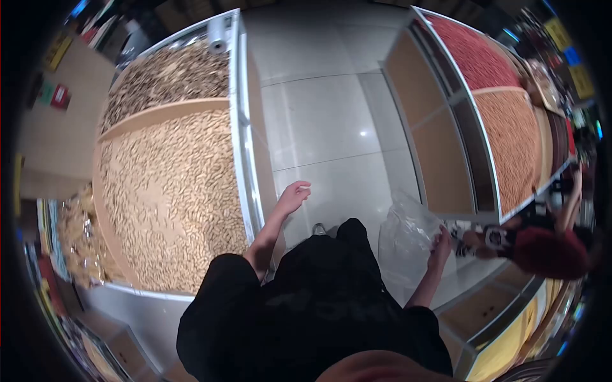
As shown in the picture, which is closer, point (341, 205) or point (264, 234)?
point (264, 234)

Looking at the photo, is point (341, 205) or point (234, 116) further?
point (341, 205)

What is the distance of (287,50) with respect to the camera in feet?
5.55

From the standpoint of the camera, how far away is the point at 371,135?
60.39 inches

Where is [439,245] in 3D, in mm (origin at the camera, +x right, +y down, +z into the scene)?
(368, 171, 454)

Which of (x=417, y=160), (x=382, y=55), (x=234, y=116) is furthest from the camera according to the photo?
(x=382, y=55)

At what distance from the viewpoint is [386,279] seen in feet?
2.12

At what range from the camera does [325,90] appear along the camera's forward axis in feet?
5.25

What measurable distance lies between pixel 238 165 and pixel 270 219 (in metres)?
0.27

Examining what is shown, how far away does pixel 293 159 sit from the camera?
1.52 metres

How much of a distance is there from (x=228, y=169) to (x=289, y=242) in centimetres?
90.6

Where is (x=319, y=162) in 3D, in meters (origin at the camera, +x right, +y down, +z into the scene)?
(0.059, -0.192, 1.531)

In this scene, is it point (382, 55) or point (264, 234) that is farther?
point (382, 55)

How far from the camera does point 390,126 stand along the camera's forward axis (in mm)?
1553

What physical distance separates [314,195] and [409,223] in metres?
1.09

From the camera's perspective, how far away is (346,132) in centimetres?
154.3

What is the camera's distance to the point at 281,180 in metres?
1.46

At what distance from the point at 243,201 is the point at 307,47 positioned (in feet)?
6.25

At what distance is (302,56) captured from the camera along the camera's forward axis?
5.549 ft

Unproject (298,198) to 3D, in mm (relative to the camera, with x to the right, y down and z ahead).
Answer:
(-36, 32, 530)

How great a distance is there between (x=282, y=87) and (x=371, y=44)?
1193 mm

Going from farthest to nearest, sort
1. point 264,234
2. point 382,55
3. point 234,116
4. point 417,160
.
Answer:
point 382,55 → point 417,160 → point 234,116 → point 264,234

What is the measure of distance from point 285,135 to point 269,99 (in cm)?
36.1
